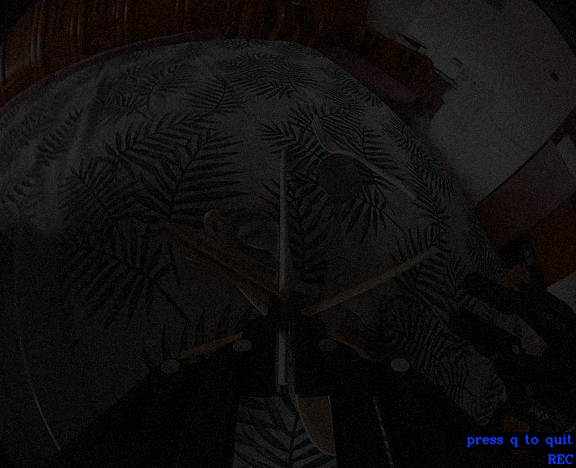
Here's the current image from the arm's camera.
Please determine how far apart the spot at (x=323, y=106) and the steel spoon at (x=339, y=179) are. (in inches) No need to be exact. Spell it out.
Six inches.
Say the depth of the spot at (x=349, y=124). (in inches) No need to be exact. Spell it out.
Eleven inches.
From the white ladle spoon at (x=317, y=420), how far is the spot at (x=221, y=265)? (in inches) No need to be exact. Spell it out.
Four inches.
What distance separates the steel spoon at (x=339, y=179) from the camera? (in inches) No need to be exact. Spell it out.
Eight inches.
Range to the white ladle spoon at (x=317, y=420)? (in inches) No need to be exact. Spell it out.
Four inches.
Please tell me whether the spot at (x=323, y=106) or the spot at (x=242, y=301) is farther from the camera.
The spot at (x=323, y=106).
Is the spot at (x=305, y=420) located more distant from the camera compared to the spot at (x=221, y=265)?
No.
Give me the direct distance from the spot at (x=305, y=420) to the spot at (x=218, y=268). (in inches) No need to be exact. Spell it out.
Four inches.
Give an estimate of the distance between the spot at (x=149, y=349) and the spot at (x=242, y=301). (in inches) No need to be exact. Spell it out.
Three inches.
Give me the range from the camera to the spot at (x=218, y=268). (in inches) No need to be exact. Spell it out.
Six inches.
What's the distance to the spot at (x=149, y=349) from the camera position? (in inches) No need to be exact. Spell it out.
Four inches.
